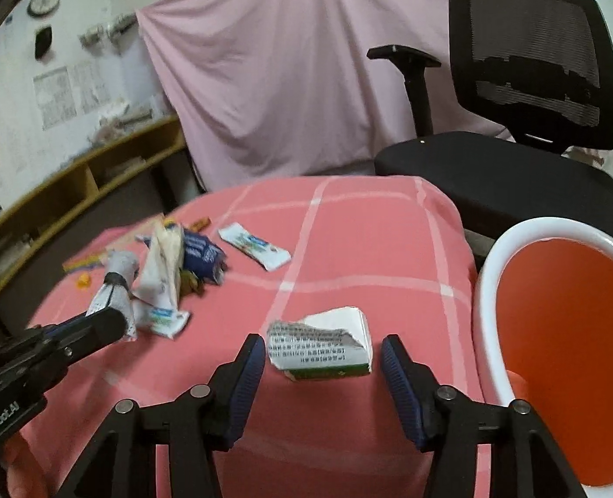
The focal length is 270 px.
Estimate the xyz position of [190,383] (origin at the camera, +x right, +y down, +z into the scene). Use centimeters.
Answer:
(-6.3, 7.0, 12.1)

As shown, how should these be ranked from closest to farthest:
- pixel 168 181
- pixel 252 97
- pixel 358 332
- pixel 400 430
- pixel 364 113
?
pixel 400 430
pixel 358 332
pixel 364 113
pixel 252 97
pixel 168 181

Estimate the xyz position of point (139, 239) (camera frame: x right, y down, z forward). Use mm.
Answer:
(-241, -18, 335)

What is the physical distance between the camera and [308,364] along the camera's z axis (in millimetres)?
109

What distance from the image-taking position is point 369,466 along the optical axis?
7.5cm

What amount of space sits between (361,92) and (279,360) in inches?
36.26

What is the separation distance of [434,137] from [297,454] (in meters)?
0.60

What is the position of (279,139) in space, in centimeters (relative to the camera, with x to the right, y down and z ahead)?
(-10.8, -43.4, 99.7)

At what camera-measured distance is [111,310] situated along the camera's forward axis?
11.4cm

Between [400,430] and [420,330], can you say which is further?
[420,330]

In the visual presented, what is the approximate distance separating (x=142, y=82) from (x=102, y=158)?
0.55 m

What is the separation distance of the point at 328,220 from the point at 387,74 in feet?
2.60

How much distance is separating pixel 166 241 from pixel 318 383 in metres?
0.14

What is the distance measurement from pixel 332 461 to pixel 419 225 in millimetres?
171

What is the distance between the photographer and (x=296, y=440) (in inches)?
3.54

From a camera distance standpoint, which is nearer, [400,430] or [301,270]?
[400,430]

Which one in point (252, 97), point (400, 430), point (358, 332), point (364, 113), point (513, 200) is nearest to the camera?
point (400, 430)

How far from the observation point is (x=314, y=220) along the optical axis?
0.23 meters

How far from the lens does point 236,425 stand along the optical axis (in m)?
0.07

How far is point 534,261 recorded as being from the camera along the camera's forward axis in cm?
19.0

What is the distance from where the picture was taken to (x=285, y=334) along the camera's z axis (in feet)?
0.37

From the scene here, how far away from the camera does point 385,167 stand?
41.8cm

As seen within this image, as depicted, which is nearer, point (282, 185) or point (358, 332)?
point (358, 332)
